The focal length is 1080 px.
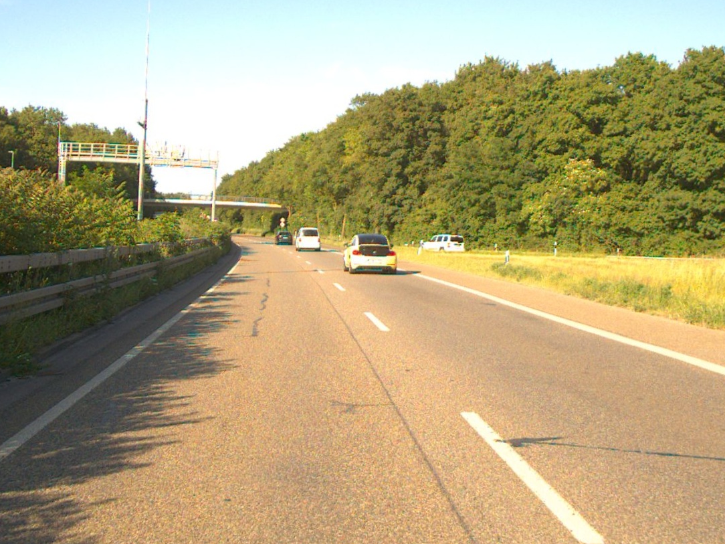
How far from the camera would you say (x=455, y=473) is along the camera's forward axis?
710 centimetres

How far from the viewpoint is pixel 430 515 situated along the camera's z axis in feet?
20.1

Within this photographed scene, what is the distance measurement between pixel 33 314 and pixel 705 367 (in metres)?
8.03

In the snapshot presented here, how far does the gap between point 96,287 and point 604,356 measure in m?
8.62

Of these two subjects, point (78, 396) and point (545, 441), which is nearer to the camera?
point (545, 441)

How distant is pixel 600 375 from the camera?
40.2 feet

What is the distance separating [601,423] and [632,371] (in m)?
3.65

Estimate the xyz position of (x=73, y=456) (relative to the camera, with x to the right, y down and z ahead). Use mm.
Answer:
(-1988, 1206, 7429)

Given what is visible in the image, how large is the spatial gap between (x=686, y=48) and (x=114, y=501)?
7738 cm

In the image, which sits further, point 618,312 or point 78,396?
point 618,312

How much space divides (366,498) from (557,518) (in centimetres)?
113

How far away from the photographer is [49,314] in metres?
14.9

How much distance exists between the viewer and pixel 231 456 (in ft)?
25.1

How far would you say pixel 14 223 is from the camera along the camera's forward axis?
1404cm

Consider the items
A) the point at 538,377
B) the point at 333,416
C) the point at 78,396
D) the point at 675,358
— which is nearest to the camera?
the point at 333,416

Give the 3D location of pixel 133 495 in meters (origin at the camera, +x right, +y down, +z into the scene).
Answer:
(-1.35, 1.25, 6.38)

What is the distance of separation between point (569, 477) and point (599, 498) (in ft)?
1.63

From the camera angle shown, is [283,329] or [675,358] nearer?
[675,358]

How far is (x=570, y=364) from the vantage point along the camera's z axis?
43.2ft

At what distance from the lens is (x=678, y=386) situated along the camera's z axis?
454 inches

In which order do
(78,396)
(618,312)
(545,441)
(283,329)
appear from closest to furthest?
1. (545,441)
2. (78,396)
3. (283,329)
4. (618,312)

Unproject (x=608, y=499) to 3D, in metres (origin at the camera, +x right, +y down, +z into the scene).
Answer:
(1.47, 1.29, 6.55)

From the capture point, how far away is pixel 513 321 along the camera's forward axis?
1981 centimetres
